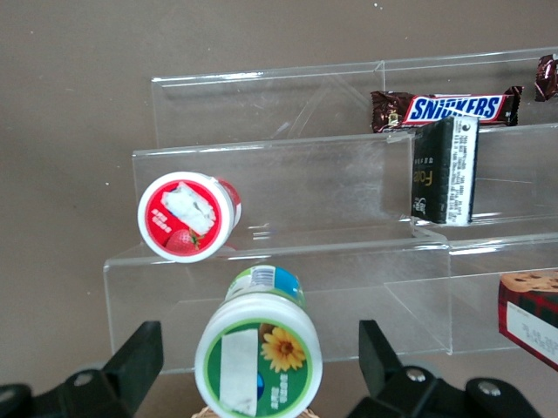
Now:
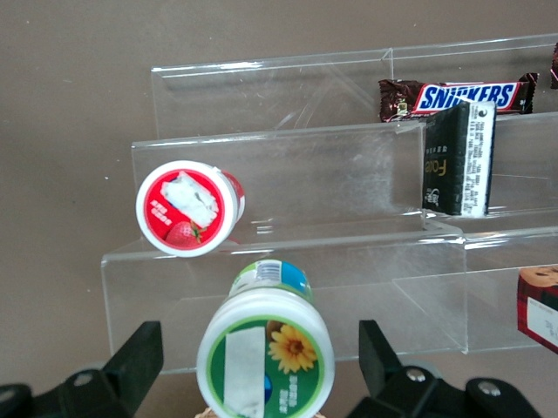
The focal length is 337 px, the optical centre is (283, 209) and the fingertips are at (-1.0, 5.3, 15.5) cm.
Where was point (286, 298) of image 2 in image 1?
[278, 302]
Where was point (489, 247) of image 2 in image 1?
[473, 254]
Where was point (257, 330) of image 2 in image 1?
[251, 332]
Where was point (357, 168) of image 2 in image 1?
[348, 177]
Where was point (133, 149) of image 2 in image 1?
[134, 157]
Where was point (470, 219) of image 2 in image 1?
[454, 227]
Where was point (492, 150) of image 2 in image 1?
[475, 162]
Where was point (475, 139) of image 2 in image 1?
[459, 152]
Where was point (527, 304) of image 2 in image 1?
[506, 308]
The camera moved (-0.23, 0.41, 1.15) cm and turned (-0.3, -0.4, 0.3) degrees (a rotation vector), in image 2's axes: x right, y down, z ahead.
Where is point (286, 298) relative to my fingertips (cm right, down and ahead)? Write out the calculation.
Match in image 1: (278, 302)
Lens distortion: small
With the camera's turn undone = (278, 302) rotated by (0.3, 0.4, -0.3) degrees = (281, 300)
Disparity in x = 281 - 286 = -5 px, too small to triangulate
Estimated depth ≈ 13.7 cm
Right of the camera = (x - centre x) * depth / focal length = (286 - 283) * 13.7 / 337 = 0.1 cm
Down from the camera = (y - centre y) * depth / focal length = (298 - 209) * 13.7 / 337 = 3.6 cm
Offset = (right, down, depth) - fingertips = (0.1, 3.6, 13.7) - (-1.0, 5.3, 15.5) = (1.1, -1.7, -1.8) cm
Between the fingers? no
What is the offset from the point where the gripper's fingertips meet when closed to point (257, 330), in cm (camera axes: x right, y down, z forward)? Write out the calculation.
Match in image 1: (251, 332)
Lens distortion: small
With the camera's turn undone = (251, 332) rotated by (0.3, 0.4, -0.3) degrees = (254, 330)
Disparity in x = 254 - 257 = -3 px, too small to triangulate
Estimated depth ≈ 12.7 cm
Right of the camera = (x - centre x) * depth / focal length = (257 - 283) * 12.7 / 337 = -1.0 cm
Down from the camera = (y - centre y) * depth / focal length = (330 - 209) * 12.7 / 337 = 4.6 cm
Offset = (right, down, depth) - fingertips = (-1.0, 4.6, 12.7) - (-1.0, 5.3, 15.5) = (0.0, -0.7, -2.8) cm
Between the fingers? maybe
